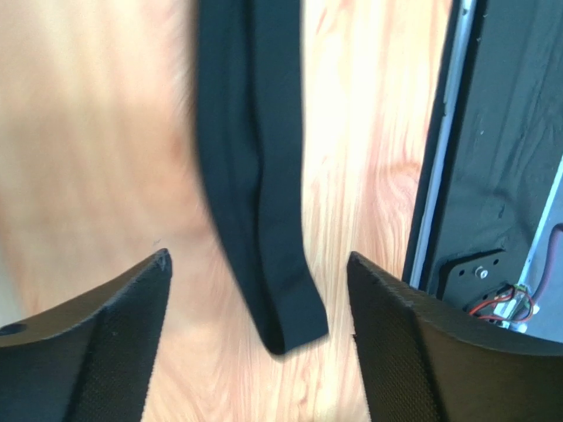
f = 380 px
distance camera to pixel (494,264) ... 36 centimeters
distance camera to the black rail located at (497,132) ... 30 centimeters
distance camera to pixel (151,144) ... 20 centimeters
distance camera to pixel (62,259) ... 20 centimeters
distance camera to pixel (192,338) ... 26 centimeters
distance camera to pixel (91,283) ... 21 centimeters
